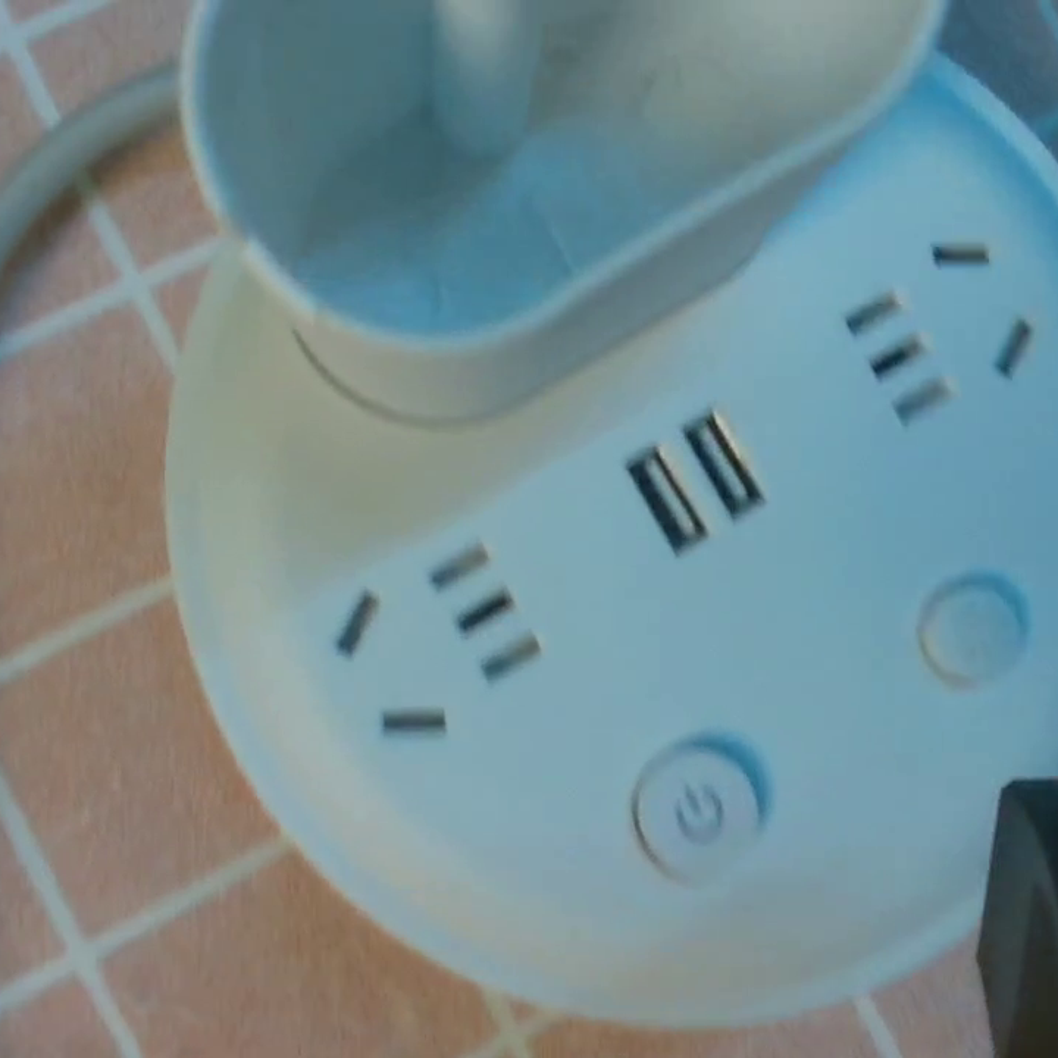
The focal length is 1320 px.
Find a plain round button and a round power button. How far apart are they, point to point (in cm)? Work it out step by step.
Plain round button: at (972, 628), depth ≈ 17.1 cm
Round power button: at (700, 807), depth ≈ 16.3 cm
Offset across the image ≈ 4.2 cm
Depth offset = 17.1 − 16.3 = 0.8 cm
Straight-line distance = √(offset across the image² + depth offset²) = √(4.2² + 0.8²) = 4.3 cm
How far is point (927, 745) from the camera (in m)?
0.17
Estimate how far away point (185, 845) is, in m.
0.18
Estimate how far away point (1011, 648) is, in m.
0.17
